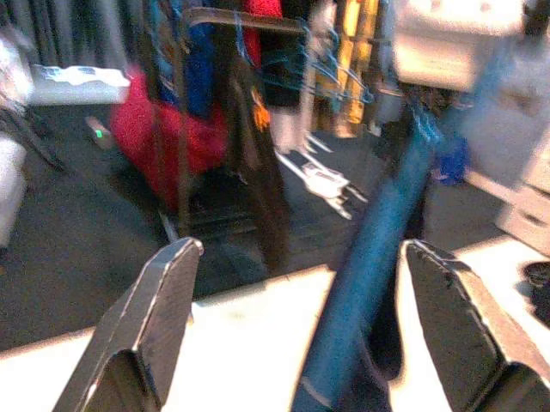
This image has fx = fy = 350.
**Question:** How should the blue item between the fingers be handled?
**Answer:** Grip it gently but securely, and move it slowly so it doesn't slip or catch on anything.

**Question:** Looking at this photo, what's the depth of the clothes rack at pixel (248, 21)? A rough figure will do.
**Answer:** roughly 34 inches

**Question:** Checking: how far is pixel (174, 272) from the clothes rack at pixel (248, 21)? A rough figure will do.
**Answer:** roughly 36 inches

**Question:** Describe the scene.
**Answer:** A gripper with two dark fingers is over a pale surface, with a blurry blue item between the fingers. Behind it, clothes and hangers hang from a metal rack above a dark floor. The image is blurred in places.

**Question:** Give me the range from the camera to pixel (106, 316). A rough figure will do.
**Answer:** roughly 3 inches

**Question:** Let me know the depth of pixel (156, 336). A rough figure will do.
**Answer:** roughly 3 inches

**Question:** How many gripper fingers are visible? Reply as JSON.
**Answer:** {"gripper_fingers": 2}

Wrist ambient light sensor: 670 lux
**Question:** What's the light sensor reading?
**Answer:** The ambient light sensor reads 670 lux.

